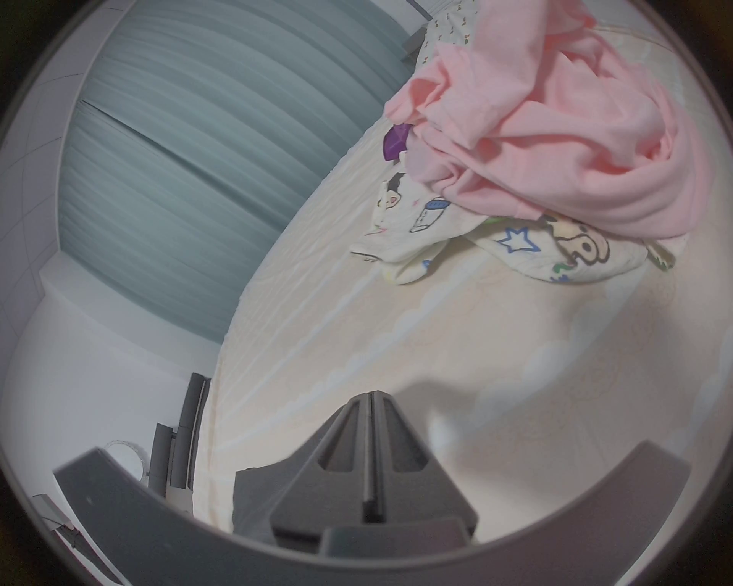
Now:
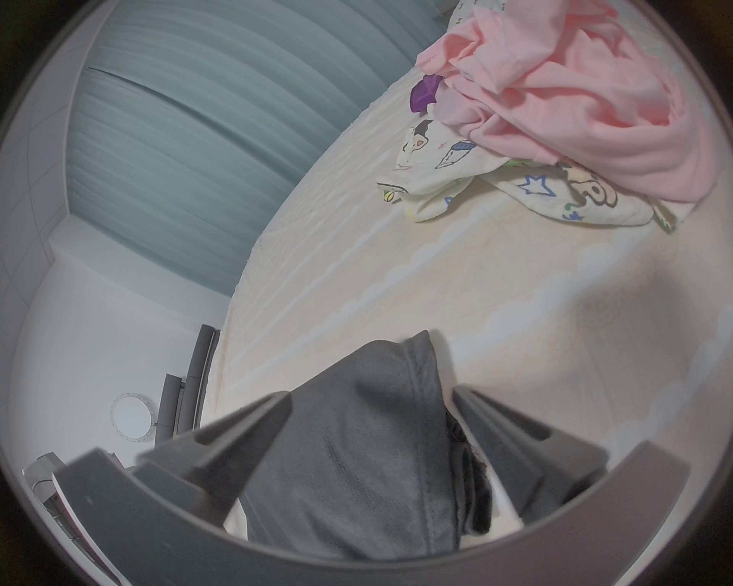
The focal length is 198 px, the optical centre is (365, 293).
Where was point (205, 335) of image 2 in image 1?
[196, 385]
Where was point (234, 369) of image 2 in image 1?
[225, 427]
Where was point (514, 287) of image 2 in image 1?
[502, 360]
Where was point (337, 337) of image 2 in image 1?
[324, 408]
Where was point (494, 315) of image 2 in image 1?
[483, 393]
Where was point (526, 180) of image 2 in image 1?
[507, 234]
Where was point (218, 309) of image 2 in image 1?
[208, 357]
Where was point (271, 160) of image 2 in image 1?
[257, 208]
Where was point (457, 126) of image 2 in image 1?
[429, 183]
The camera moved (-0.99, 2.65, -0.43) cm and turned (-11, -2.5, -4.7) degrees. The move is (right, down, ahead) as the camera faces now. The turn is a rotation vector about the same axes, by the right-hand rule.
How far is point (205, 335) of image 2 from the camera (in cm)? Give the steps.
In image 1: (196, 385)
Lens distortion: too large to triangulate
Depth ≈ 181.6 cm
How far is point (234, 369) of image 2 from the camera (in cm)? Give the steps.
In image 1: (225, 427)
Lens distortion: too large to triangulate
Depth ≈ 43.5 cm
